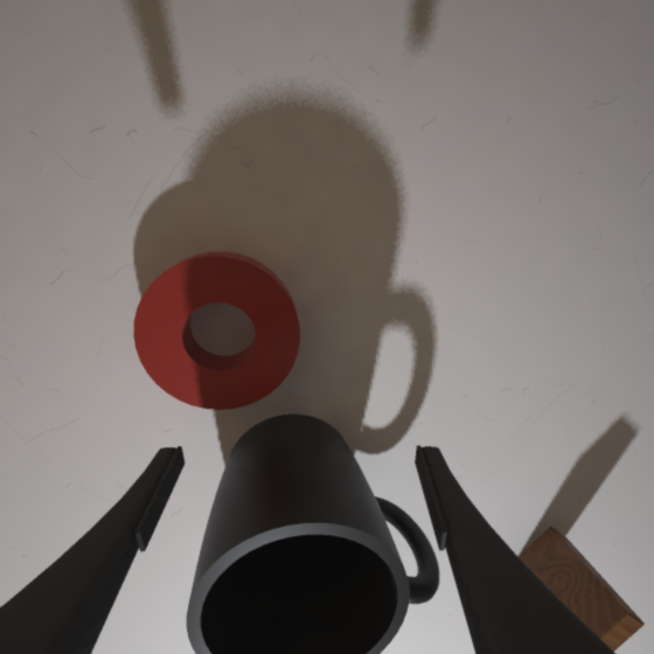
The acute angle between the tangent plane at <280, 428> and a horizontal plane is 83°.
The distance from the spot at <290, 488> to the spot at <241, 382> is 5.5 cm.
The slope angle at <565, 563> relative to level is 90°.
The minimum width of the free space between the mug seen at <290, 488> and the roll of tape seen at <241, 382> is 1.8 cm.
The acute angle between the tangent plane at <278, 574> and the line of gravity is 4°.
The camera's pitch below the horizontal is 71°.
